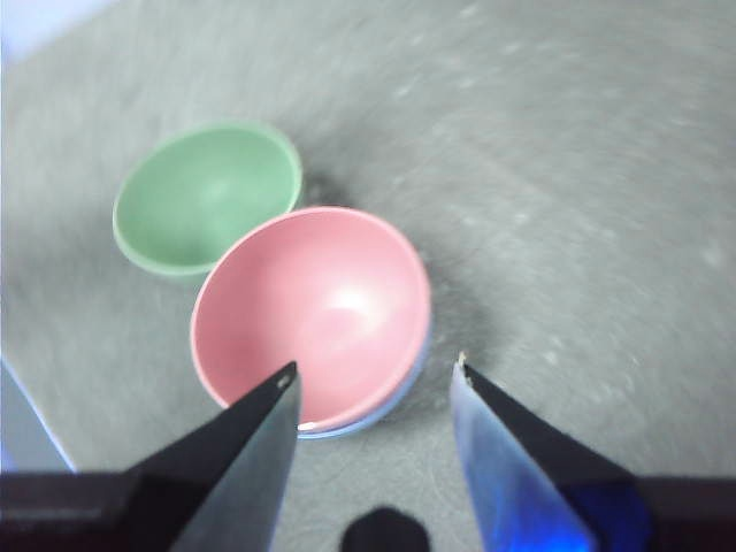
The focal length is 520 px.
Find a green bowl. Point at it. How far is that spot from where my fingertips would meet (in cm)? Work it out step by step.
Where the fingertips would meet: at (376, 374), depth ≈ 13.4 cm
Green bowl: at (221, 178), depth ≈ 46.9 cm
Ahead = object depth − fingertip depth = 46.9 − 13.4 = 33.5 cm
Right of the fingertips ≈ -14.0 cm
Down from the fingertips ≈ -11.2 cm
Total distance = √(ahead² + right² + down²) = √(33.5² + (-14.0)² + (-11.2)²) = 38.0 cm
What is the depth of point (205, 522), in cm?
7.4
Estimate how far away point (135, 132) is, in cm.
54.8
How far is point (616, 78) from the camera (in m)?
0.50
